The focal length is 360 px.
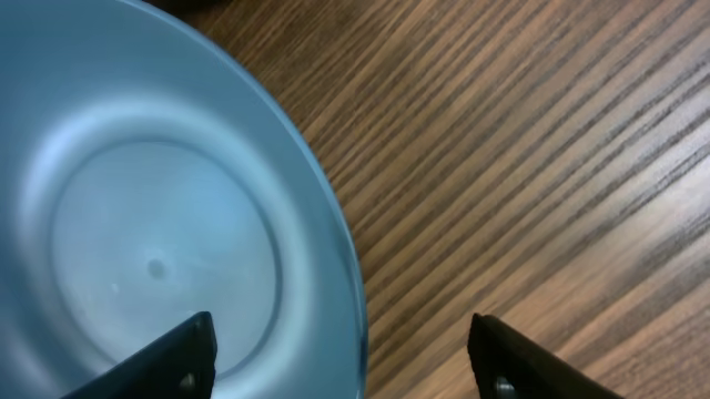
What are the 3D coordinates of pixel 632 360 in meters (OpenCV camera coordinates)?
(0.105, 0.061, 0.133)

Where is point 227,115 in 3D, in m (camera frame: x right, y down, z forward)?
(-0.048, -0.032, 0.139)

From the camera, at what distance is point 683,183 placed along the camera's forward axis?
0.122 m

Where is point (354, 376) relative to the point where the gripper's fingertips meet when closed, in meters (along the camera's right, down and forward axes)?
(0.001, 0.027, 0.030)

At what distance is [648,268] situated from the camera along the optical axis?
0.418 ft

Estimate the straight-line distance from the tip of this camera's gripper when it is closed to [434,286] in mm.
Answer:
57

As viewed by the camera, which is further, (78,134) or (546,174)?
(78,134)

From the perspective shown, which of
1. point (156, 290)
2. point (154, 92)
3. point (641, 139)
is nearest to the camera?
point (641, 139)

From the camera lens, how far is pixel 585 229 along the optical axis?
129 mm

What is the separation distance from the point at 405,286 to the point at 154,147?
0.120 m

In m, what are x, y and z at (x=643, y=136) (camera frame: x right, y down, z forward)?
(0.100, -0.021, 0.121)

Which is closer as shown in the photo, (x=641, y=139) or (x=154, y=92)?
(x=641, y=139)

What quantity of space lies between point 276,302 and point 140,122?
0.309 feet

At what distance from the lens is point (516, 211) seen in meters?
0.132

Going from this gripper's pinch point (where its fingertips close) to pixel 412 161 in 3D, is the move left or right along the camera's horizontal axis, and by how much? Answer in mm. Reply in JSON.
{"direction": "right", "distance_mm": 23}

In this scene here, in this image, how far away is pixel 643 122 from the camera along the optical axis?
0.397 feet

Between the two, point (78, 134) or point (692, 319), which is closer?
point (692, 319)

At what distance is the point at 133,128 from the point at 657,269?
0.210 metres

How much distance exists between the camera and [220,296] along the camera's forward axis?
157mm

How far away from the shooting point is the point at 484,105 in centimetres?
12.9

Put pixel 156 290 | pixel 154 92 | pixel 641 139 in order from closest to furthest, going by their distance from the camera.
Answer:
pixel 641 139
pixel 154 92
pixel 156 290

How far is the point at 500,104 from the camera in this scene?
0.128 m

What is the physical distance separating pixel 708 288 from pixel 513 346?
10.6 cm

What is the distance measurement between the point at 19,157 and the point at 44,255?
4.7 cm

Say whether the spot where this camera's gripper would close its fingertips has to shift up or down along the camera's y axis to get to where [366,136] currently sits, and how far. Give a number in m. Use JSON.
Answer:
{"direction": "up", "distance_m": 0.058}

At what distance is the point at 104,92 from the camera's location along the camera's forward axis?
0.476 ft

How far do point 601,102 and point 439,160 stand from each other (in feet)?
0.188
